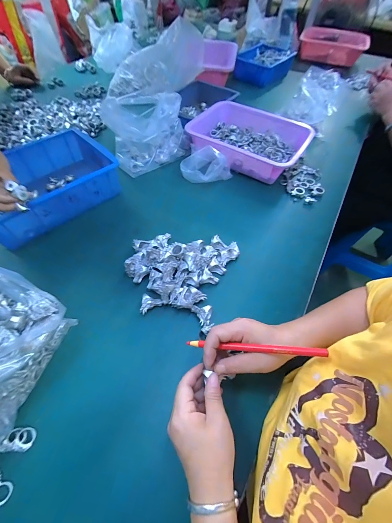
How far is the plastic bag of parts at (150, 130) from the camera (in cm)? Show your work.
Opposite edges: (104, 124), (181, 124)
Real span across the view ≈ 21.2 cm
Apparent span = 181 - 104 = 77 px
Focal length ≈ 230 px
Distance from the camera = focal length × real span / apparent span = 230 × 21.2 / 77 = 63.3 cm
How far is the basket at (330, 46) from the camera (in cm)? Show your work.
Opposite edges: (299, 36), (369, 46)
Real span across the view ≈ 24.5 cm
Apparent span = √((369 - 299)² + (46 - 36)²) = 71 px
Distance from the camera = focal length × real span / apparent span = 230 × 24.5 / 71 = 79.4 cm
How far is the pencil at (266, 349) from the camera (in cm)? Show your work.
Opposite edges: (186, 343), (328, 353)
Real span across the view ≈ 17.5 cm
Apparent span = √((328 - 186)² + (353 - 343)²) = 142 px
Distance from the camera = focal length × real span / apparent span = 230 × 17.5 / 142 = 28.3 cm
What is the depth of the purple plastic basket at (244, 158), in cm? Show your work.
Opposite edges: (193, 119), (298, 159)
Real span across the view ≈ 30.2 cm
Apparent span = √((298 - 193)² + (159 - 119)²) = 112 px
Distance from the camera = focal length × real span / apparent span = 230 × 30.2 / 112 = 62.0 cm
